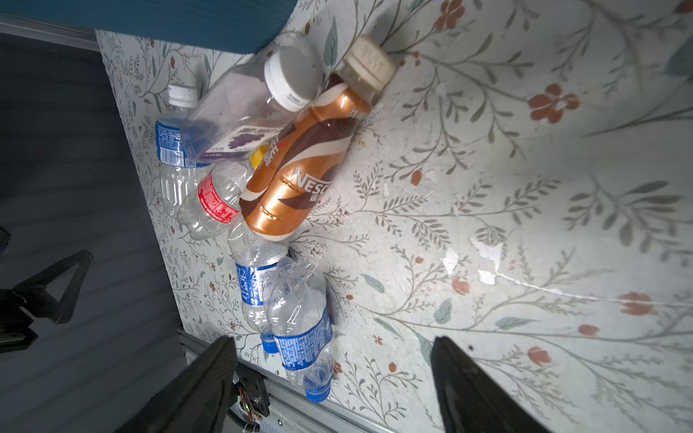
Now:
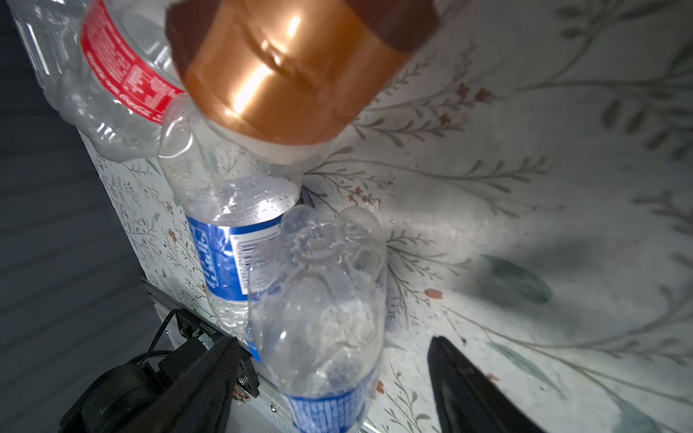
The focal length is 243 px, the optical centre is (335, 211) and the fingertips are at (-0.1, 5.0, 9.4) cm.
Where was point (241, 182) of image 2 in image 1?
[261, 248]
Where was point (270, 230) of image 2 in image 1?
[272, 268]
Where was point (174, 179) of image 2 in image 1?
[233, 248]
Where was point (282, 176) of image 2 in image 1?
[279, 244]
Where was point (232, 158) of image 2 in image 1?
[257, 238]
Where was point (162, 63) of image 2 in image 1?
[231, 202]
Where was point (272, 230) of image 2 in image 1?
[273, 268]
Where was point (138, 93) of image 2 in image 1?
[219, 212]
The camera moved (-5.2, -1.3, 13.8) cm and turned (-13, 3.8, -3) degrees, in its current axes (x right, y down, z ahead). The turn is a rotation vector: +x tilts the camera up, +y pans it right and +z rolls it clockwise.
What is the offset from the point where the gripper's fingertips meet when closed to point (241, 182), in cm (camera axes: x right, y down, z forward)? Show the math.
Same point in image 1: (261, 248)
Lens distortion: small
With the camera's turn undone = (261, 248) rotated by (13, -3.8, 3) degrees = (243, 188)
Disparity in y = 188 - 182 = 6 px, too small to triangulate
Depth by eye ≈ 9.4 cm
Right of the camera = (x - centre x) · depth / focal length = (241 - 335) · 9.4 / 243 = -3.6 cm
Down from the camera = (y - centre y) · depth / focal length = (182 - 211) · 9.4 / 243 = -1.1 cm
Offset = (right, down, depth) - fingertips = (-3.6, -1.1, 9.4) - (-0.1, 5.0, 9.4) = (-3.5, -6.1, 0.0) cm
Between the fingers? no
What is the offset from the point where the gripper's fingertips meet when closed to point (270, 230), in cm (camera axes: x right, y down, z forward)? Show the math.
Same point in image 1: (272, 268)
Lens distortion: small, but non-square pixels can throw off triangulation
Depth by eye ≈ 10.9 cm
Right of the camera = (x - centre x) · depth / focal length = (270 - 335) · 10.9 / 243 = -2.9 cm
Down from the camera = (y - centre y) · depth / focal length = (230 - 211) · 10.9 / 243 = 0.9 cm
Offset = (right, down, depth) - fingertips = (-2.9, 0.9, 10.9) - (-0.1, 5.0, 9.4) = (-2.8, -4.1, 1.5) cm
Between the fingers? no
